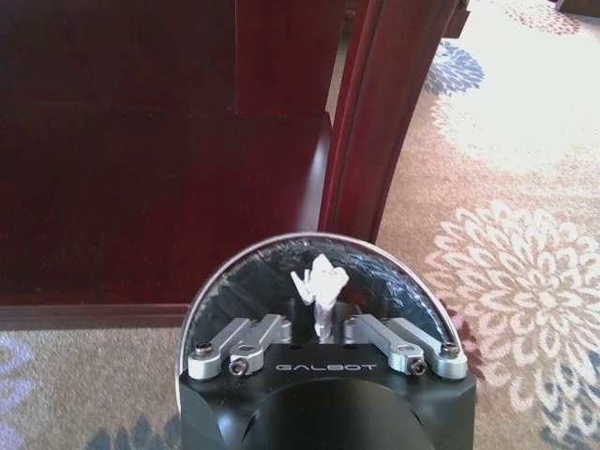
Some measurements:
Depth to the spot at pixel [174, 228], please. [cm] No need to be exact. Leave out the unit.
57
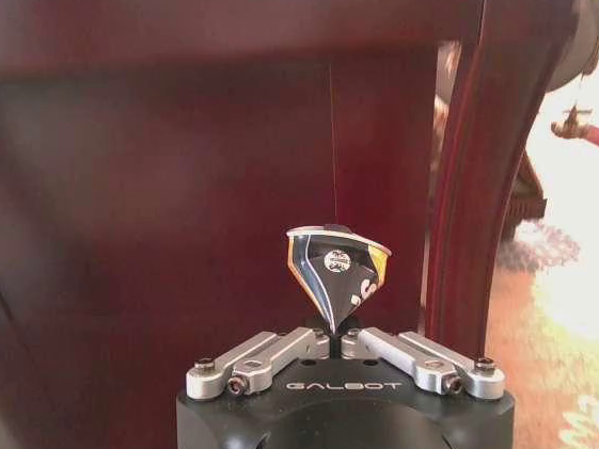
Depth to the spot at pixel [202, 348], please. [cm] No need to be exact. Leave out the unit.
63
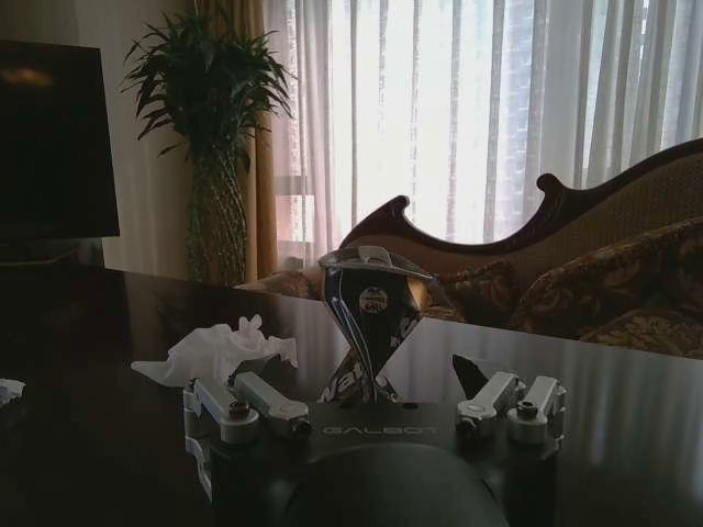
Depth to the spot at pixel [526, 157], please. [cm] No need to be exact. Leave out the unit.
202
